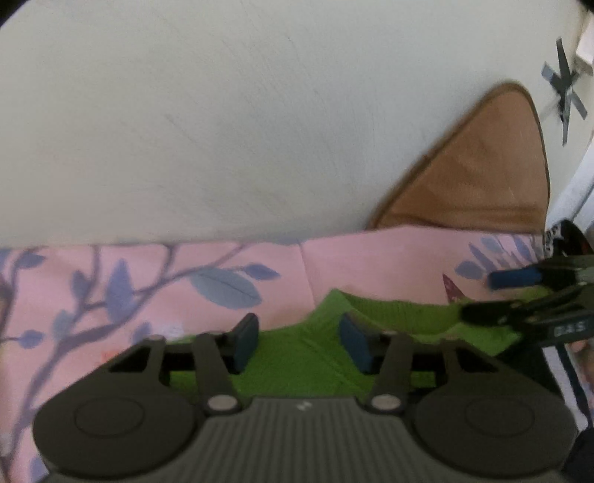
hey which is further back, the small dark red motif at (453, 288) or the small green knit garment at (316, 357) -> The farther one is the small dark red motif.
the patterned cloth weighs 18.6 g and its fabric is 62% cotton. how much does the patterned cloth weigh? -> the patterned cloth weighs 18.6 g.
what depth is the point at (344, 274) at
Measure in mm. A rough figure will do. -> About 210 millimetres from the camera.
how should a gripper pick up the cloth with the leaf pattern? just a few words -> pinch a fold and lift gently
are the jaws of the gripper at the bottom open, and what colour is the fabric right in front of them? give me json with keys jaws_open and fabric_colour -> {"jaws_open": true, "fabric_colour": "green"}
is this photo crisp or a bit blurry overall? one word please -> blurry
